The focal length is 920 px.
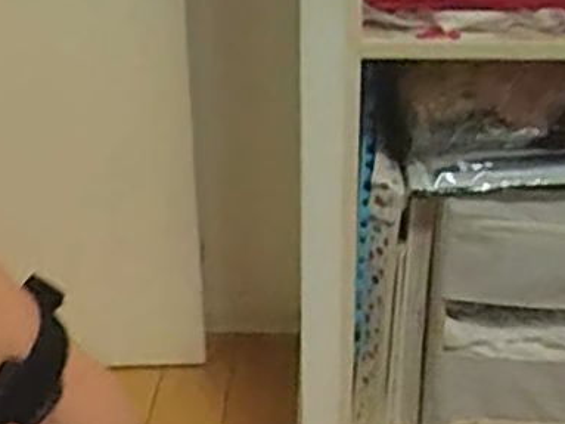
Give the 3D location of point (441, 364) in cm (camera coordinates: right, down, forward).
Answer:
(21.4, 20.4, 122.6)

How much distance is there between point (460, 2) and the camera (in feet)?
3.657

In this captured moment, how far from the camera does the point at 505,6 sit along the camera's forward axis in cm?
109.5

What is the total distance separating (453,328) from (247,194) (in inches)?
18.92

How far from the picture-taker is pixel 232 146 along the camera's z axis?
1.508 meters

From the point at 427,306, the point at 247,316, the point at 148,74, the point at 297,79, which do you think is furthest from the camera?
the point at 247,316

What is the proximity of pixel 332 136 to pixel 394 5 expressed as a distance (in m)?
0.172

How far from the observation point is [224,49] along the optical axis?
1.327 meters

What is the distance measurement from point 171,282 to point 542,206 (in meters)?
0.678

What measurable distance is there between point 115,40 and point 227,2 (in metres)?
0.255

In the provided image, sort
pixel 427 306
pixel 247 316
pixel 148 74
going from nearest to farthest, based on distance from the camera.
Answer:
1. pixel 427 306
2. pixel 148 74
3. pixel 247 316

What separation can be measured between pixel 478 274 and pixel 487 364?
134mm

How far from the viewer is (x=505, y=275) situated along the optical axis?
45.99 inches

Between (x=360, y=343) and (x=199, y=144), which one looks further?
(x=199, y=144)

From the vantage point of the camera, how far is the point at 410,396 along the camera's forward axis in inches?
49.61

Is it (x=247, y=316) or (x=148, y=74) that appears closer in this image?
(x=148, y=74)

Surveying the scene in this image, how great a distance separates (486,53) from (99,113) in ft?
2.215

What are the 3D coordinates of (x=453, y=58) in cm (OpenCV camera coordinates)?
(20.2, -18.1, 108.9)

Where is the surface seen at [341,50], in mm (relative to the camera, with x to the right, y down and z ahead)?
(67, -182, 1050)

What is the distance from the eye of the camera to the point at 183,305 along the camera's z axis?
1.571m

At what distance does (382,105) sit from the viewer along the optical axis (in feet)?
3.851

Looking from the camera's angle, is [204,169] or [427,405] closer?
[427,405]

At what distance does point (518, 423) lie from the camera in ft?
4.049
